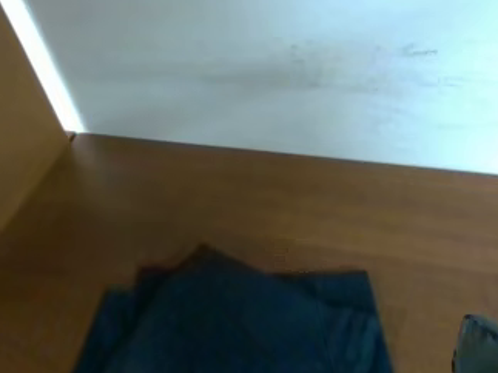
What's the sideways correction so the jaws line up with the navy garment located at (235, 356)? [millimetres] right 17
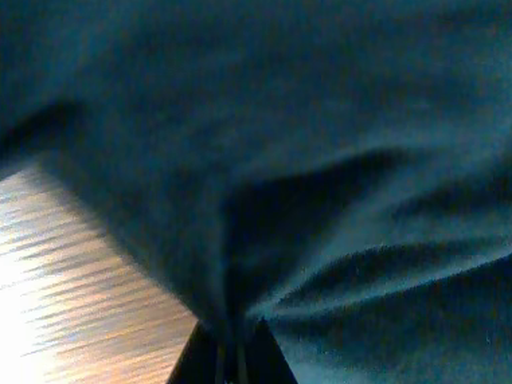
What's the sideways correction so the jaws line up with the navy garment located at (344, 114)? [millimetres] right 23
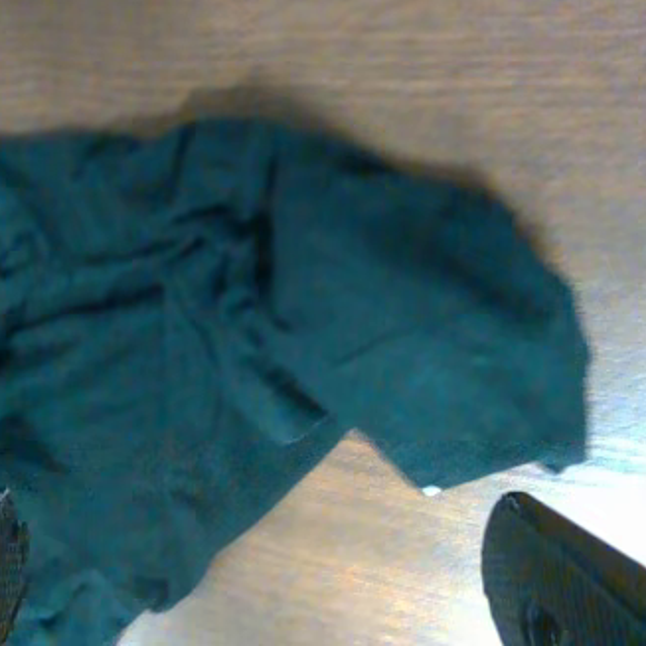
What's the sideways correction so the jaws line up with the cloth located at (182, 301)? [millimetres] left 40
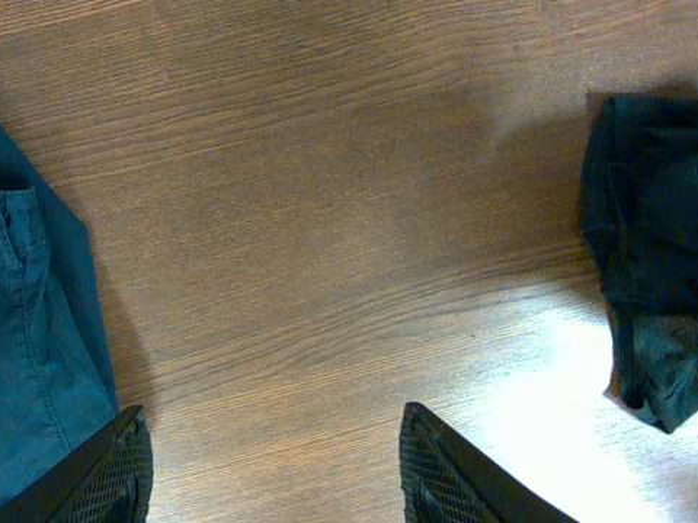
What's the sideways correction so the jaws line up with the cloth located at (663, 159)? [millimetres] right 260
